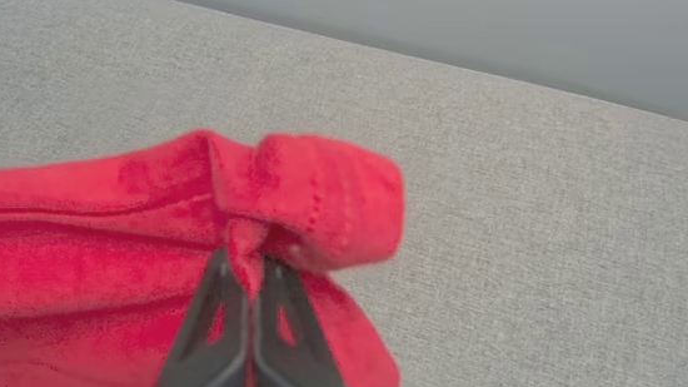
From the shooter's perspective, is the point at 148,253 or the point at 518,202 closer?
the point at 148,253

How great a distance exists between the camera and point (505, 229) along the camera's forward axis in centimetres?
36.8

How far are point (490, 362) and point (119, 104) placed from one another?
26.3 centimetres

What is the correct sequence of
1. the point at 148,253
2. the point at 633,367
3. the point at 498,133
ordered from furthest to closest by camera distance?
the point at 498,133 > the point at 633,367 > the point at 148,253

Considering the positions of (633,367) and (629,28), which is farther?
(629,28)

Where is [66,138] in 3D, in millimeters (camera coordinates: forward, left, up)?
(354, 169, 34)

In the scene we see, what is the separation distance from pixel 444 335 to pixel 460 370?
0.019m

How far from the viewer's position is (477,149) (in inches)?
15.67

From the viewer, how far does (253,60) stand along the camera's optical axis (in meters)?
0.418

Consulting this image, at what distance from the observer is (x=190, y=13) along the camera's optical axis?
44.7 centimetres

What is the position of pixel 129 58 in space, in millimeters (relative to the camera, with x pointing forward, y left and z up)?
(401, 145, 93)

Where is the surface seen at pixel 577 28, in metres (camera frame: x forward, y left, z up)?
(0.583, -0.201, 0.144)

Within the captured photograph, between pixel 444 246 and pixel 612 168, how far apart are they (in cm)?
12.6

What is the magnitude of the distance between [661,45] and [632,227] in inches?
10.12

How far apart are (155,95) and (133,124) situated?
0.028 meters

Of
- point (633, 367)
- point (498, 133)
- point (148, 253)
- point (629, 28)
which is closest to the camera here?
point (148, 253)

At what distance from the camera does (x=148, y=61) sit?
0.400 m

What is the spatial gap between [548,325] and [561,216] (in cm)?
6.9

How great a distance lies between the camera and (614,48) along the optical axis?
589 millimetres

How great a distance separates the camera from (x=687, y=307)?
361 millimetres

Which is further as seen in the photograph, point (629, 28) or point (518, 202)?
point (629, 28)

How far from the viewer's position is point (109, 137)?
1.172ft

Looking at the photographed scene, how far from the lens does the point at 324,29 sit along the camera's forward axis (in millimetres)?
677
